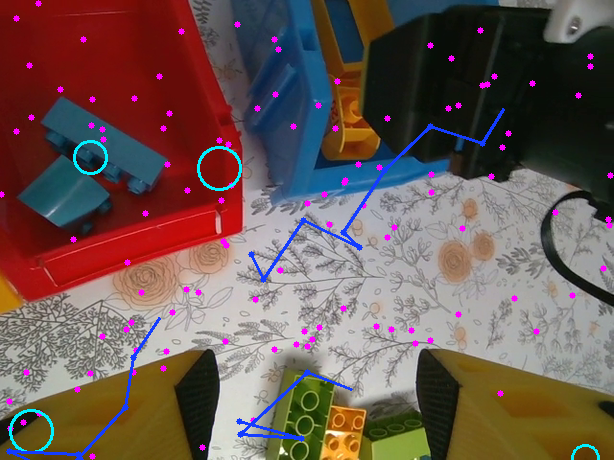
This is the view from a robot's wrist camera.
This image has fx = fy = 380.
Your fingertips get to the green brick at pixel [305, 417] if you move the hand 0.5 cm left, 14.9 cm down and 9.9 cm forward.
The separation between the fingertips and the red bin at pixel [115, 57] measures 25.0 cm.
